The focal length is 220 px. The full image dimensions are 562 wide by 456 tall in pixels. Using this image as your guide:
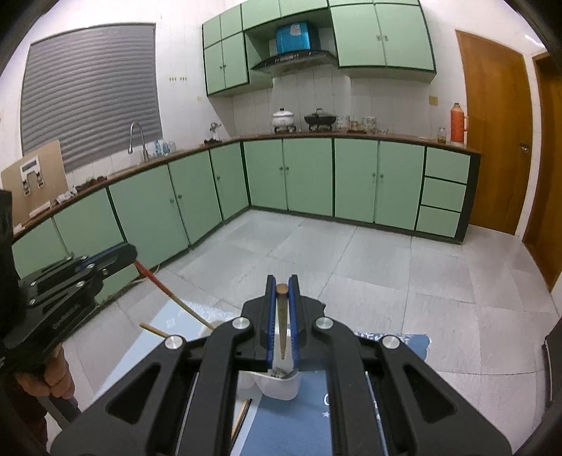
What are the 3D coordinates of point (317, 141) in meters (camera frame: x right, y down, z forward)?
(0.294, -0.720, 1.645)

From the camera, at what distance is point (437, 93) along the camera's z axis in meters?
1.284

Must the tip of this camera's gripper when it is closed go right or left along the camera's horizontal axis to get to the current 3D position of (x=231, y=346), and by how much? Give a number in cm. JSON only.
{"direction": "left", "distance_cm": 1.8}

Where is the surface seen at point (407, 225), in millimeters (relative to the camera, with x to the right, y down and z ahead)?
(1034, -39, 1555)

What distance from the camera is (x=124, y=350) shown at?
821mm

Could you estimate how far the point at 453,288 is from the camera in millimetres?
1001

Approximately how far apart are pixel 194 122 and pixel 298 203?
1.476 meters

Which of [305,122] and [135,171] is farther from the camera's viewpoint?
[305,122]

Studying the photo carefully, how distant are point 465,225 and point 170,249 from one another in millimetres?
2363

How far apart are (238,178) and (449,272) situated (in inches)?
80.06

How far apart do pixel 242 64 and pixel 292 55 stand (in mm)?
569

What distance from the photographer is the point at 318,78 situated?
1.811m

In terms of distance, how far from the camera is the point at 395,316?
0.948 m

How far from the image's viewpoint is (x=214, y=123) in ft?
7.028

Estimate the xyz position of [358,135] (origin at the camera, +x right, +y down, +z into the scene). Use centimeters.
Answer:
(58.5, -71.5, 145.1)

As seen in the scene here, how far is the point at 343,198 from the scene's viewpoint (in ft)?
5.805

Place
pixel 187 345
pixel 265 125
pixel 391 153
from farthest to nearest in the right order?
pixel 265 125 > pixel 391 153 > pixel 187 345

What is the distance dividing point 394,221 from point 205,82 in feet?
8.215

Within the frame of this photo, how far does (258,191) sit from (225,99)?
4.455 ft

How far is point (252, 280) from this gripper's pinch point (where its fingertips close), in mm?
1254

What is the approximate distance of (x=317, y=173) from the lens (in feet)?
5.867

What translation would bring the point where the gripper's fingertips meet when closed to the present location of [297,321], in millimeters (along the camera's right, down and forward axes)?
(5, 2, -45)

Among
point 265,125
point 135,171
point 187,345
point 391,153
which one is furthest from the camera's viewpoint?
point 265,125

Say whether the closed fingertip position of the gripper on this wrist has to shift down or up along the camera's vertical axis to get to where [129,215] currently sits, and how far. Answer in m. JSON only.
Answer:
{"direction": "up", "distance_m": 0.131}

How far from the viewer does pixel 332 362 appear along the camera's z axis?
2.38 inches

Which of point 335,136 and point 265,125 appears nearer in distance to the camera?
point 335,136

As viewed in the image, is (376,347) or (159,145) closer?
(376,347)
